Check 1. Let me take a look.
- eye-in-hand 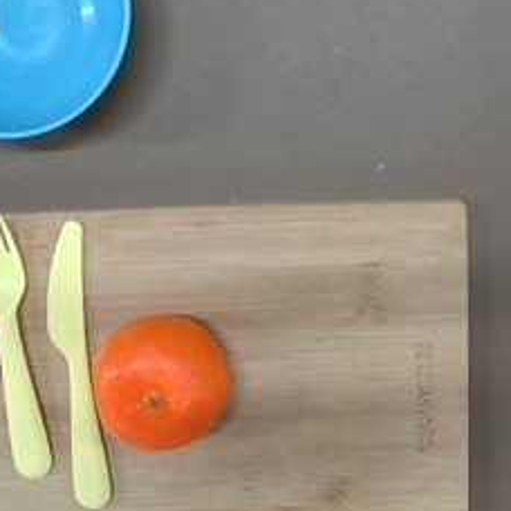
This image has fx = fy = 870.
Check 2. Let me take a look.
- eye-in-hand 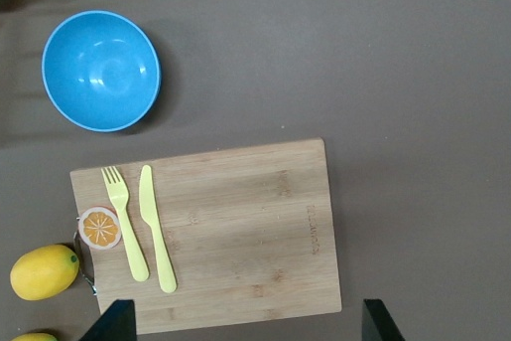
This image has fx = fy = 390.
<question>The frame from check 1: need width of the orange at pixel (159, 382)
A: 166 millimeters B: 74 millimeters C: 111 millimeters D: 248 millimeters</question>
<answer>B: 74 millimeters</answer>
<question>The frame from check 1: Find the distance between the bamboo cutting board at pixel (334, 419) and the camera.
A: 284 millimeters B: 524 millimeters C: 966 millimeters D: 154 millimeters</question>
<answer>B: 524 millimeters</answer>
